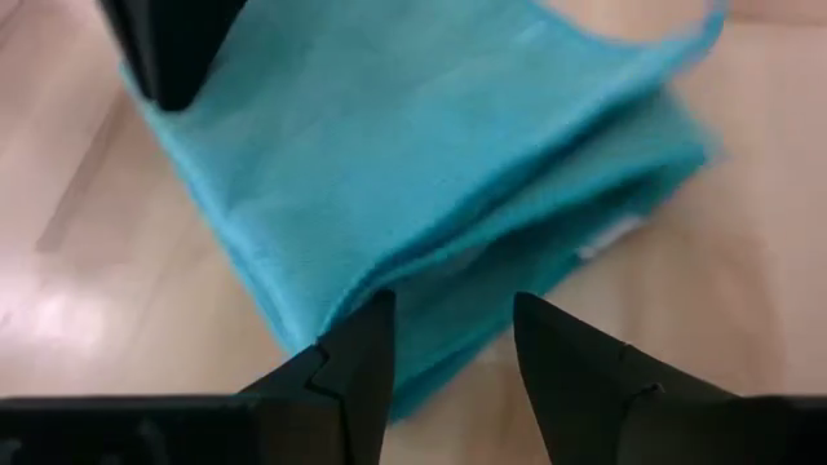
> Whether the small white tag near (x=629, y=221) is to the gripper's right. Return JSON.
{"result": true}
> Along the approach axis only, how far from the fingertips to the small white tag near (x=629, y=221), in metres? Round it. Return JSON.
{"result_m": 0.03}
